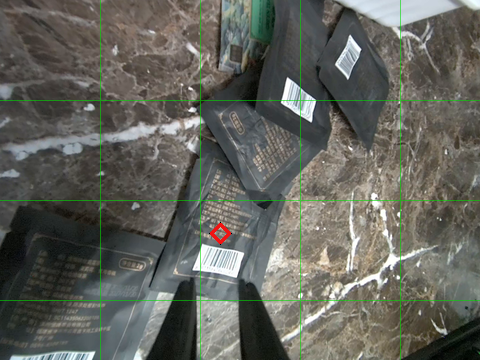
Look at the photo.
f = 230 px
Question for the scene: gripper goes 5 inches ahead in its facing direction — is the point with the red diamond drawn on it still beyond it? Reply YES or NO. NO
